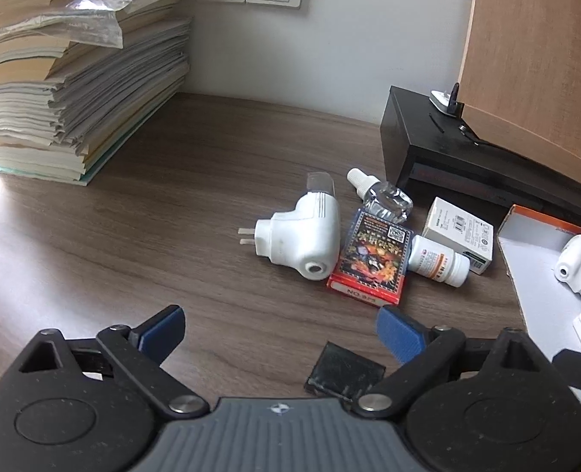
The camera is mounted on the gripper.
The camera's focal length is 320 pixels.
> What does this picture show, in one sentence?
A black gripper with blue pads reaches over a brown wood-grain table holding small boxes, bottles, a white plug-like device and a stack of papers.
> Is the camera closer to the red card box @ (371, 258) than to point (405, 150)?
Yes.
> Need depth of the small black plug adapter @ (344, 372) from the camera. Answer in a sentence.
The distance from the camera to the small black plug adapter @ (344, 372) comes out to 18.7 cm.
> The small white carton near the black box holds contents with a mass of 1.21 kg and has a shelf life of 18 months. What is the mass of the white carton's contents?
1.21 kg
> Now find how far the white pill bottle @ (437, 261) is from the red card box @ (371, 258). Answer in a sentence.
Taking depth into account, the red card box @ (371, 258) and the white pill bottle @ (437, 261) are 6.0 cm apart.
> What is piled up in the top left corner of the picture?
A stack of papers
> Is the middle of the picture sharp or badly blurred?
Fairly sharp
